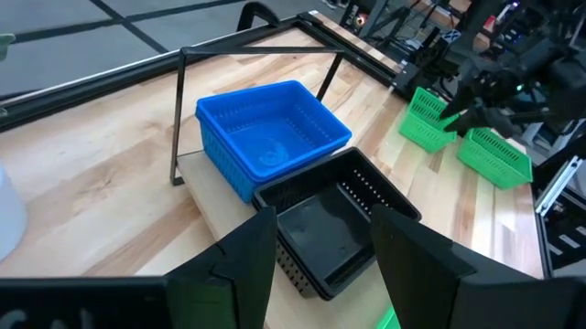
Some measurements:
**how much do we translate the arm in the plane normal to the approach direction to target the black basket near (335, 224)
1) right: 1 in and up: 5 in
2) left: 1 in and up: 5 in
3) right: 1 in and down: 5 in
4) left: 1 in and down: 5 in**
3

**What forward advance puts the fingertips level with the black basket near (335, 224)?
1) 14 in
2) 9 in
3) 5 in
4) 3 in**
2

